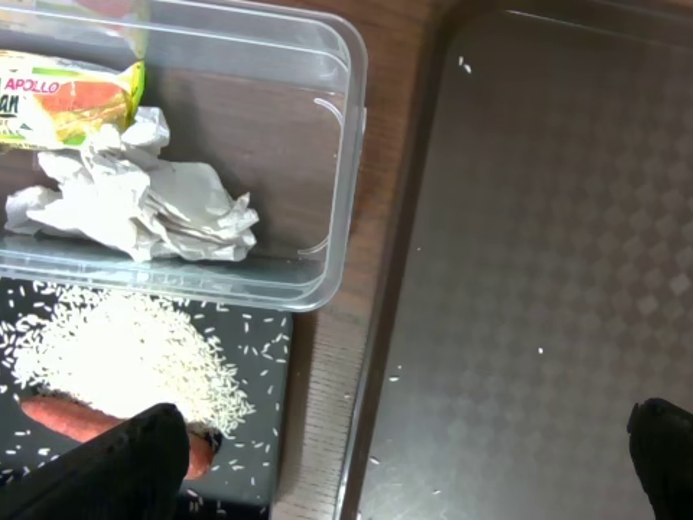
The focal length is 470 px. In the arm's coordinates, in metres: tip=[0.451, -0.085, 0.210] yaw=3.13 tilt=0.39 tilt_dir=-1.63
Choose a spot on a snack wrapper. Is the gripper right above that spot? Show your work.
Snack wrapper: pixel (36, 101)
Spot straight below the gripper: (395, 289)
Offset right in the picture ~ -0.217 m
Offset up in the picture ~ 0.113 m
Picture right, in the arm's axes = (cos(yaw), sin(yaw)) = (cos(3.13), sin(3.13)) = (-1.000, 0.012)
Picture up, in the arm's axes = (-sin(yaw), cos(yaw)) = (-0.012, -1.000)
Move = offset right * picture right + offset up * picture up = -0.217 * (-1.000, 0.012) + 0.113 * (-0.012, -1.000) = (0.216, -0.116) m
New position = tip + move = (0.451, -0.085) + (0.216, -0.116) = (0.667, -0.201) m
Distance to move = sqrt(0.216**2 + (-0.116)**2) = 0.245 m
Lined up (within 0.02 m)? 0.245 >= 0.02, so no
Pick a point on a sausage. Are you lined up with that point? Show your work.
Sausage: pixel (75, 421)
Spot straight below the gripper: (395, 289)
Offset right in the picture ~ -0.212 m
Offset up in the picture ~ -0.090 m
Picture right, in the arm's axes = (cos(yaw), sin(yaw)) = (cos(3.13), sin(3.13)) = (-1.000, 0.012)
Picture up, in the arm's axes = (-sin(yaw), cos(yaw)) = (-0.012, -1.000)
Move = offset right * picture right + offset up * picture up = -0.212 * (-1.000, 0.012) + (-0.090) * (-0.012, -1.000) = (0.213, 0.087) m
New position = tip + move = (0.451, -0.085) + (0.213, 0.087) = (0.664, 0.002) m
Distance to move = sqrt(0.213**2 + 0.087**2) = 0.230 m
Lined up (within 0.02 m)? 0.230 >= 0.02, so no
